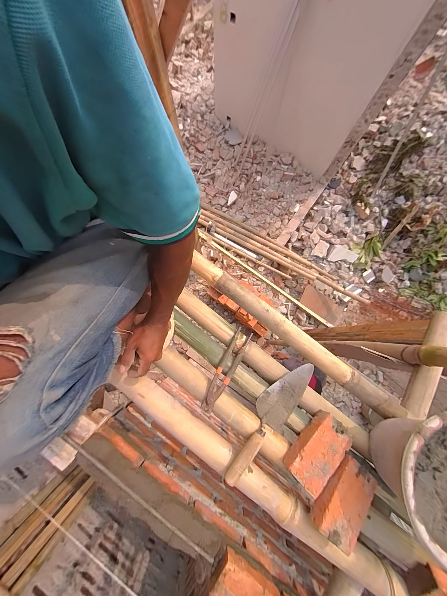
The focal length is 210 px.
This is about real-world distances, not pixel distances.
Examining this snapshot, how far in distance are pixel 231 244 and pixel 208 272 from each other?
7.045ft

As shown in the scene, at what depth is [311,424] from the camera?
0.500m

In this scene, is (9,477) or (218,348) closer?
(218,348)

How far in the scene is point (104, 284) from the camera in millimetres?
246

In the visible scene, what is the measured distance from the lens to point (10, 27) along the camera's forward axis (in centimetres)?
7.5

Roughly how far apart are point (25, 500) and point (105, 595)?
0.777 m

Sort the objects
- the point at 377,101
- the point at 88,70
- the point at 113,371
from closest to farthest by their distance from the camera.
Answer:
the point at 88,70 → the point at 113,371 → the point at 377,101

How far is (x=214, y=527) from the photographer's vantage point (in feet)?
1.773

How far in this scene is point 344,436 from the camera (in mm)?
484

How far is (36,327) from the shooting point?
6.95 inches

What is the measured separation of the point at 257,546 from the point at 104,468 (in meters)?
0.475

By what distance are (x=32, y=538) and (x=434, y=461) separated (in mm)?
2083

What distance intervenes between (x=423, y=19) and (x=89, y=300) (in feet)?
8.779

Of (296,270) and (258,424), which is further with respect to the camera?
(296,270)

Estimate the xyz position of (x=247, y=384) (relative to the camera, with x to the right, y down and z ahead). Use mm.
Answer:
(62, 223, 535)

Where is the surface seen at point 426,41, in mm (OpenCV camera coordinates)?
(1420, -1793, 1459)

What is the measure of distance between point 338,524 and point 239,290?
54.4 centimetres

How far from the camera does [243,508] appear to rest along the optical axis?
0.678m

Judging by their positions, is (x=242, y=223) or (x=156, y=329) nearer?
(x=156, y=329)

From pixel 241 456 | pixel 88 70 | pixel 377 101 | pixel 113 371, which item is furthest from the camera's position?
pixel 377 101

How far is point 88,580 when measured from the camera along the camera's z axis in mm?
1315

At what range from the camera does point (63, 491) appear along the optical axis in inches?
59.53

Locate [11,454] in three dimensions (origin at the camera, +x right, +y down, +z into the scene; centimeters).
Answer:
(-15.8, 11.6, 15.5)
